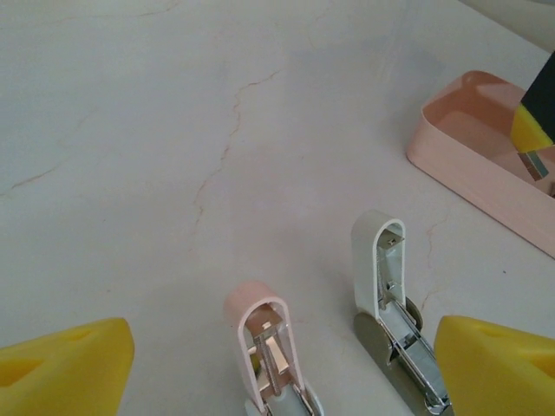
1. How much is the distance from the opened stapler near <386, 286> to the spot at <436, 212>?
11.2 centimeters.
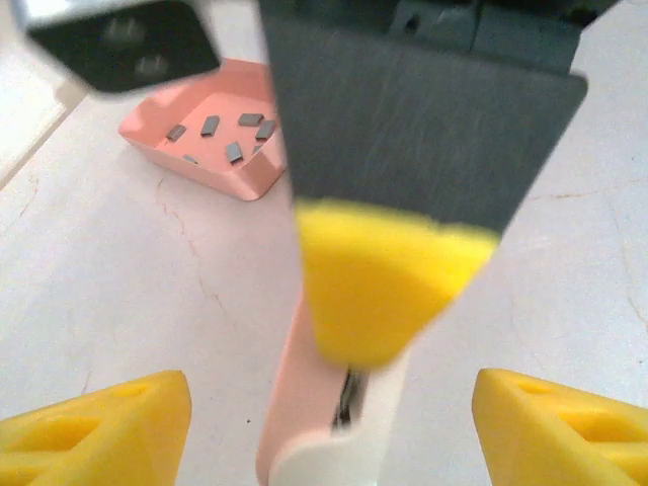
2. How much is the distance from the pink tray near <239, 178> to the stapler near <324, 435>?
25.3 centimeters.
